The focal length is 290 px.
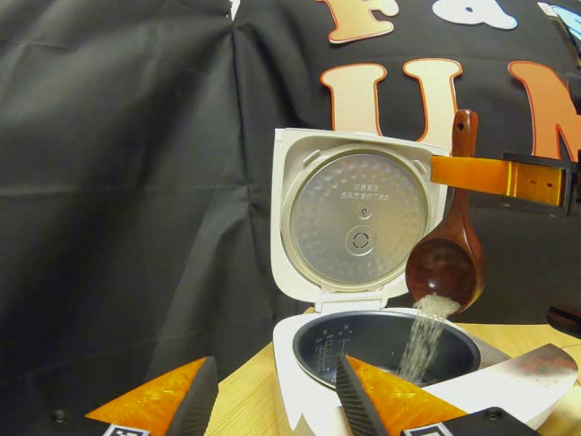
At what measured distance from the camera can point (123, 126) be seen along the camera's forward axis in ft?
1.642

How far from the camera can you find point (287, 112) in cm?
76.2

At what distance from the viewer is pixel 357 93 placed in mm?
603

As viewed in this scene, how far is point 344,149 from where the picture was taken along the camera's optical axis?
32.3 centimetres

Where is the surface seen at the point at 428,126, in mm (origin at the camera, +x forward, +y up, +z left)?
(523, 219, -288)

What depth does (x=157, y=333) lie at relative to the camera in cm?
53.1

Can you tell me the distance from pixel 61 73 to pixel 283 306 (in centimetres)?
81.4

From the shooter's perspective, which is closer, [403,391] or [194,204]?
[403,391]

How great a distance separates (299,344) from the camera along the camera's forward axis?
0.256 metres

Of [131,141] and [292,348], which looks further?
[131,141]

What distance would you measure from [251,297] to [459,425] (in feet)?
2.189

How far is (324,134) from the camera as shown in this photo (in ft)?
1.024

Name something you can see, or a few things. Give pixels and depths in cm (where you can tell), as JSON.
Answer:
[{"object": "dark inner pot", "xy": [369, 341], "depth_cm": 35.3}, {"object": "brown wooden spoon", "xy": [447, 265]}]

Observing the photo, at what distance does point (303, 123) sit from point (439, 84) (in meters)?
0.370

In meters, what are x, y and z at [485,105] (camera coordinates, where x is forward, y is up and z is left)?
(0.449, 0.272, -0.404)

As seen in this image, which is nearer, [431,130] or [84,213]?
[84,213]

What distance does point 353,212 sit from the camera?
35.0 centimetres

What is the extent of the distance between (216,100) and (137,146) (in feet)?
0.993
